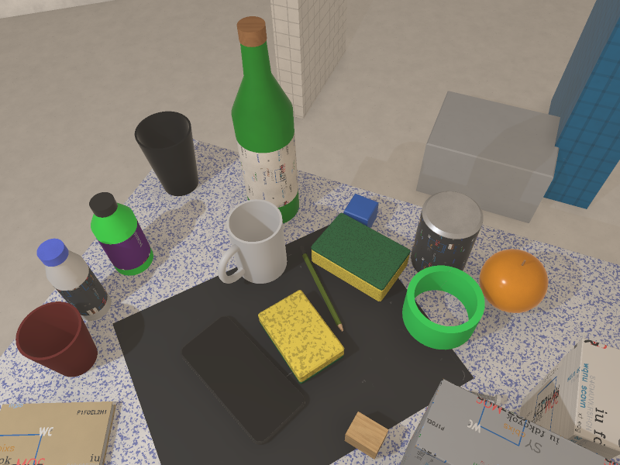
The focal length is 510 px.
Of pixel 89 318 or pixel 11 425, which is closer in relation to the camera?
pixel 11 425

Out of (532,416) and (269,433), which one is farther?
(269,433)

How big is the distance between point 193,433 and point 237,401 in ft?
0.197

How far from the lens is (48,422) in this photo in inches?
22.85

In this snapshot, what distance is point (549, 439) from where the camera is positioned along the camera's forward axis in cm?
37.7

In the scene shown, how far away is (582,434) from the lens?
1.332ft

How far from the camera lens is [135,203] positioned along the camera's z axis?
2.579 ft

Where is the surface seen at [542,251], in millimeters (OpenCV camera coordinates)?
(326, 27, 716)

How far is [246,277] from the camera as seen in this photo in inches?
27.29

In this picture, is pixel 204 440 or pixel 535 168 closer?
pixel 204 440

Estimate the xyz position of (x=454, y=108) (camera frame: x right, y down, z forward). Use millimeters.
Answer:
(500, -428, 1763)

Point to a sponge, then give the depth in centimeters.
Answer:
[360,256], 67.5 centimeters

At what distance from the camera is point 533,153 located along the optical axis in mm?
1629

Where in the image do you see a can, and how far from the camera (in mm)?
(446, 231), 605 mm

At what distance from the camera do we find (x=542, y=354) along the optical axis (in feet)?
2.059

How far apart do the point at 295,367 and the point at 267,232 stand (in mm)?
199

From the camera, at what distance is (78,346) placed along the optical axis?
1.903ft

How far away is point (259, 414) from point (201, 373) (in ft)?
0.287

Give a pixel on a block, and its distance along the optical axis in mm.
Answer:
[366, 435], 550 mm

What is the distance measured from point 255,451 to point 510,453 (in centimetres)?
29.8
